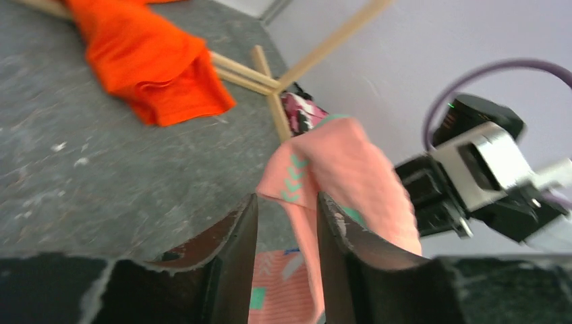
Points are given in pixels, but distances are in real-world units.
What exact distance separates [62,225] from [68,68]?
19.5cm

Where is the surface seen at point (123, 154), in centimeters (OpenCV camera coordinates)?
(-19.9, -1.1, 34.5)

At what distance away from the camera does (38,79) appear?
12.35 inches

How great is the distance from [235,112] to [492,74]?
54.9 cm

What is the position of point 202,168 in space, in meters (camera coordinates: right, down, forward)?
(-0.128, 0.008, 0.424)

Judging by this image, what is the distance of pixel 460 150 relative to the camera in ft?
0.77

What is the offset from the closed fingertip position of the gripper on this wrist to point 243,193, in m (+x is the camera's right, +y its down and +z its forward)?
(-0.073, 0.029, 0.313)

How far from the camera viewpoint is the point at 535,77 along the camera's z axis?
1.909 feet

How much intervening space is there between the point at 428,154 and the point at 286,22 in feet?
2.41

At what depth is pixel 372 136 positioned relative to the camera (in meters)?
0.77

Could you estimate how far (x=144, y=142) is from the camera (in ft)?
1.23

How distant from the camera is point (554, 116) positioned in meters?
0.58

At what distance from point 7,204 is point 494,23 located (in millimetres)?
823

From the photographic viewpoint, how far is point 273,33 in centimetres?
87.9

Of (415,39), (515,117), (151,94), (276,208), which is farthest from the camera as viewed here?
(415,39)

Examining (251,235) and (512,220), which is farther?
(512,220)

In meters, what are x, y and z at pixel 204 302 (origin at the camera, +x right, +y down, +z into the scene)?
(-0.017, 0.027, 0.056)

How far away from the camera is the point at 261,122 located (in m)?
0.59

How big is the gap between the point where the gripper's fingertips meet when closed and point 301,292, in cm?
12.1

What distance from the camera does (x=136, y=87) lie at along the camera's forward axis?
1.172 feet

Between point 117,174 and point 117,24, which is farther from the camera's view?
point 117,24

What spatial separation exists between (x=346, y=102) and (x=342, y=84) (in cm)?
4.8

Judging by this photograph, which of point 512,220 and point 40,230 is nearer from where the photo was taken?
point 40,230

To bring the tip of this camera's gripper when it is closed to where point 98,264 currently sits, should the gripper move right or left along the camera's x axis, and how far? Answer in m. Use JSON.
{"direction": "left", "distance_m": 0.020}

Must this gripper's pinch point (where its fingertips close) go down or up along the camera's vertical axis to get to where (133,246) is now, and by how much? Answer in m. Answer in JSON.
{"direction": "down", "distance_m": 0.070}

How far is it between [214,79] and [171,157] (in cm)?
15.9

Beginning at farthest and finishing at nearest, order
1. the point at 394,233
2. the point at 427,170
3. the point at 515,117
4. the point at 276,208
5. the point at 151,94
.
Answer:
the point at 276,208
the point at 151,94
the point at 515,117
the point at 427,170
the point at 394,233
